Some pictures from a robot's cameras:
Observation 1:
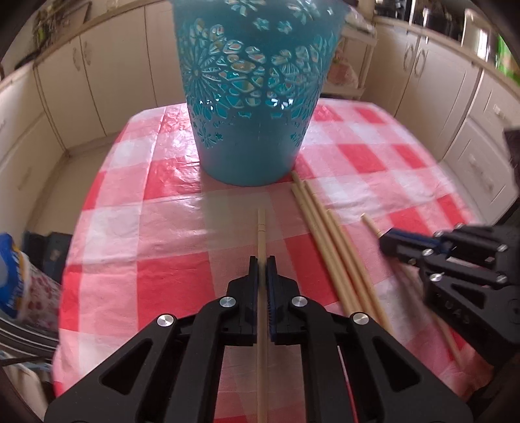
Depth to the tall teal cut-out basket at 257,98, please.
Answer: The camera is 4.1 inches from the tall teal cut-out basket at 257,98.
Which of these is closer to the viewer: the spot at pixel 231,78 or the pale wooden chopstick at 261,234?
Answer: The spot at pixel 231,78, I think.
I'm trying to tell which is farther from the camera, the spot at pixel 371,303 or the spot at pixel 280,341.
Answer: The farther one is the spot at pixel 371,303.
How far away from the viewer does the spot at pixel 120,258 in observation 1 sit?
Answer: It's roughly 4.8 inches from the lens.
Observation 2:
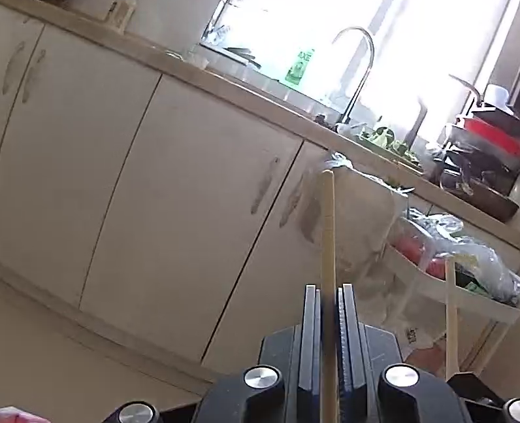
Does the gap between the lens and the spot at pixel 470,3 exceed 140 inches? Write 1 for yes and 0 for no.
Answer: 0
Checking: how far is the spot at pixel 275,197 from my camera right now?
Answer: 37.2 inches or so.
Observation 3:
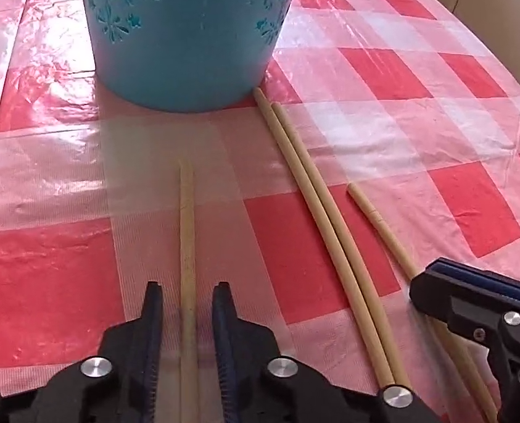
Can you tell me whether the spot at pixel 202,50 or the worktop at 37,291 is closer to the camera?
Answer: The worktop at 37,291 is closer.
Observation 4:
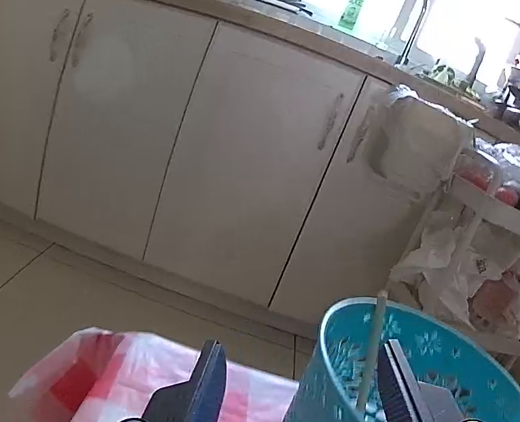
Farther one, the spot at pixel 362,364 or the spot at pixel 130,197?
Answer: I'd go with the spot at pixel 130,197.
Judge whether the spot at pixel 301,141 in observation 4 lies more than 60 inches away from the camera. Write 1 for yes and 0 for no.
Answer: 0
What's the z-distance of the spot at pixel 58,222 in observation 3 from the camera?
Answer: Depth: 5.3 inches.
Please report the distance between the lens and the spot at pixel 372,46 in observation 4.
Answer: Estimated at 54.7 inches.
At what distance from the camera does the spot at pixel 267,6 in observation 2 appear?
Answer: It's about 55.2 inches away.
